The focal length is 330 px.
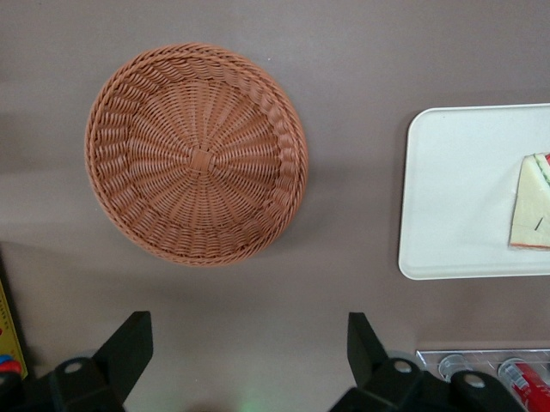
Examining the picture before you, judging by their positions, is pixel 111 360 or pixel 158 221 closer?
pixel 111 360

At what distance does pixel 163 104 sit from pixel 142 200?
0.14m

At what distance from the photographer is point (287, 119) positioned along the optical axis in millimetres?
412

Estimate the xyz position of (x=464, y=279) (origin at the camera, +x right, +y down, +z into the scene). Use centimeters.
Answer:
(30.8, 11.3, 54.5)

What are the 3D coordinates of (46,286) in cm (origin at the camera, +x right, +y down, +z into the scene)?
(-38.7, 12.7, 55.6)

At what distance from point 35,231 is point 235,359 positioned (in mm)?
395

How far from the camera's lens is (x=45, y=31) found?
43.8 cm

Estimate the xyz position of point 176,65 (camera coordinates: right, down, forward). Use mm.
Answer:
(-126, -181, 414)

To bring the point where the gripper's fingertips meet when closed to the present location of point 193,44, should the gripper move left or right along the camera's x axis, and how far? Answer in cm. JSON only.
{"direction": "left", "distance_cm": 8.7}

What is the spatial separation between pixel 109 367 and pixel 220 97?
39.3cm

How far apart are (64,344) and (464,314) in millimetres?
704

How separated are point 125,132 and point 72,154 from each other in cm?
9.7

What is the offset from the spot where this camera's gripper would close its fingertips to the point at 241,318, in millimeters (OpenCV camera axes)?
(-50, 134, 408)

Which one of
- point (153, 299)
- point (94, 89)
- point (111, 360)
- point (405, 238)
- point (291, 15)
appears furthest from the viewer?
point (153, 299)

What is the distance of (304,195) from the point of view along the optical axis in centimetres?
50.4

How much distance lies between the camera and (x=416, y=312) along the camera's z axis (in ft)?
1.85

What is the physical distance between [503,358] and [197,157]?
619mm

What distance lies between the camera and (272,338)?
0.58 m

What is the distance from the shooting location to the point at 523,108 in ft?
1.52

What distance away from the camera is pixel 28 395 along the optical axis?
0.10 m

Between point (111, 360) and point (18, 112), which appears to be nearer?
point (111, 360)

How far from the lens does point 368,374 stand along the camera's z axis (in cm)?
11.5

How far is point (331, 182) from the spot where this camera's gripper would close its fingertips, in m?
0.36

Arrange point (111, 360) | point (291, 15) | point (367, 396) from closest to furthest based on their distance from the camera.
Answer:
point (367, 396), point (111, 360), point (291, 15)

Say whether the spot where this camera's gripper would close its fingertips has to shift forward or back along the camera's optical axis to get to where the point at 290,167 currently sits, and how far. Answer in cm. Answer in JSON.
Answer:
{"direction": "forward", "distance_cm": 28.9}

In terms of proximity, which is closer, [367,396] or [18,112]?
[367,396]

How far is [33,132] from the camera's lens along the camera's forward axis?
1.570ft
